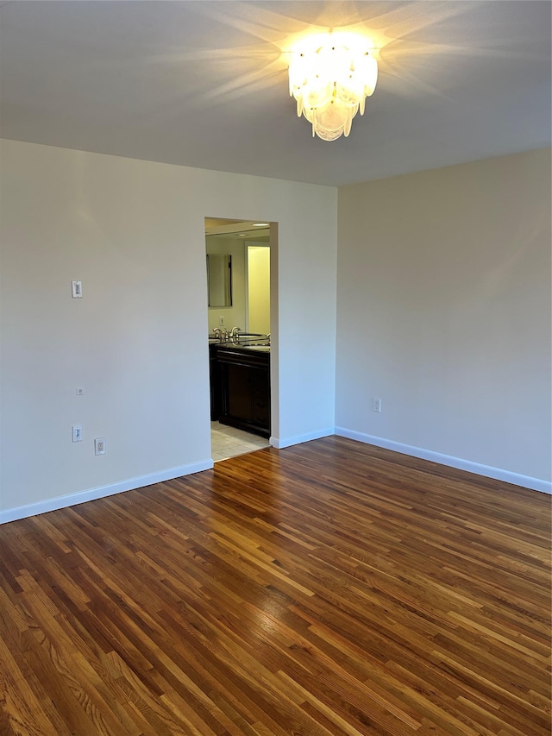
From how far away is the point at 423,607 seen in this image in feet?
8.22

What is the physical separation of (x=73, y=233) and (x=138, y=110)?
1159 millimetres

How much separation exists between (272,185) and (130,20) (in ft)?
9.28

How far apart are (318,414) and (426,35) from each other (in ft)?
12.3

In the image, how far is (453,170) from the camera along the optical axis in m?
4.10

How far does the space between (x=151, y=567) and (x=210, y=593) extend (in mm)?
435

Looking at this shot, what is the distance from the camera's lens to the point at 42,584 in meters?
2.72

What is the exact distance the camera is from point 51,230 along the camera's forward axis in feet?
11.2

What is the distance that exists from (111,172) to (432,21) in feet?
8.17

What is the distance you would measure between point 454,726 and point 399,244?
3.64 metres

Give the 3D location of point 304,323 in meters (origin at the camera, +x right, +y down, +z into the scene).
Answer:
(0.27, -0.43, 4.95)

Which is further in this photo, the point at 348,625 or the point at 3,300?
the point at 3,300

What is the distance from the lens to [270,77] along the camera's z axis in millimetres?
2213

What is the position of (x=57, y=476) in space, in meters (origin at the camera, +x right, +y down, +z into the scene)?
(-1.51, 0.75, 3.61)

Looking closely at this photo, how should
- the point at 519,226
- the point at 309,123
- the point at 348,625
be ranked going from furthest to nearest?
the point at 519,226, the point at 309,123, the point at 348,625

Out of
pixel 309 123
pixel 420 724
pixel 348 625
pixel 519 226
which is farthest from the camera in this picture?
pixel 519 226

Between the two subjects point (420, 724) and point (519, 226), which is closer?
point (420, 724)

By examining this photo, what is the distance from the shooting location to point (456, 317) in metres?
4.23

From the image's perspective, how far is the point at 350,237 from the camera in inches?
196

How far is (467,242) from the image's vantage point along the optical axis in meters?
4.10

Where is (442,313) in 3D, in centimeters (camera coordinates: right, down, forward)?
(138, -45, 433)

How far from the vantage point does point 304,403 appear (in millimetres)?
5086

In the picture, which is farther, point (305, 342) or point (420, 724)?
point (305, 342)
